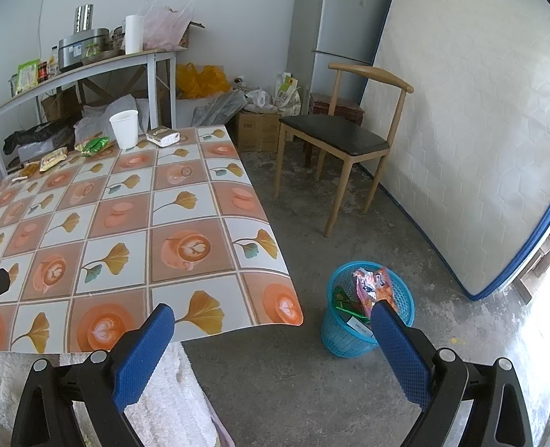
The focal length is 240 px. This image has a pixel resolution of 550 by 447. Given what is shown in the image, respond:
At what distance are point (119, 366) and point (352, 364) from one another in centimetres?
74.4

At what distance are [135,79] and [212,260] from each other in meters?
1.92

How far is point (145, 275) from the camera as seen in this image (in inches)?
9.38

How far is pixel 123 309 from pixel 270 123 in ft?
5.09

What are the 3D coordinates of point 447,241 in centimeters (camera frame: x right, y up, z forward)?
(86.7, -7.4, 99.6)

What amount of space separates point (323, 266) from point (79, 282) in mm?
836

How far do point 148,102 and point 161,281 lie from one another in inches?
60.95

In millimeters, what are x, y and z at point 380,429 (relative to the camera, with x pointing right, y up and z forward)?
(308, -579, 459)

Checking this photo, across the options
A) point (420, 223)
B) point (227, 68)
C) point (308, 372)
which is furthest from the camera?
point (227, 68)

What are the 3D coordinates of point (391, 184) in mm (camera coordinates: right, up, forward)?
(724, 247, 1382)

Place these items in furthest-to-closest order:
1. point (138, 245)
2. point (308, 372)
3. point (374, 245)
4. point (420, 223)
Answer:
point (420, 223) → point (374, 245) → point (308, 372) → point (138, 245)

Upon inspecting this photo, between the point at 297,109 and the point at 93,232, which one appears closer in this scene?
the point at 93,232

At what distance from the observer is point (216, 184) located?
39.6cm

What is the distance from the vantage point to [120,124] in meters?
0.45

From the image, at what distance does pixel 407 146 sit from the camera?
1.22 metres

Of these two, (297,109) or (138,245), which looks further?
(297,109)

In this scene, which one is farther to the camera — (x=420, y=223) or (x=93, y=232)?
(x=420, y=223)

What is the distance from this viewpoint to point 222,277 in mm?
252

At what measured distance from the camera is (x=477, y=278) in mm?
813

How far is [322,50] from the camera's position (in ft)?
4.63

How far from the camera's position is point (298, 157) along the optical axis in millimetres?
1670

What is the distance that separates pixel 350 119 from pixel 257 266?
51.52 inches

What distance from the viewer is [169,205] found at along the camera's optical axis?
0.34m
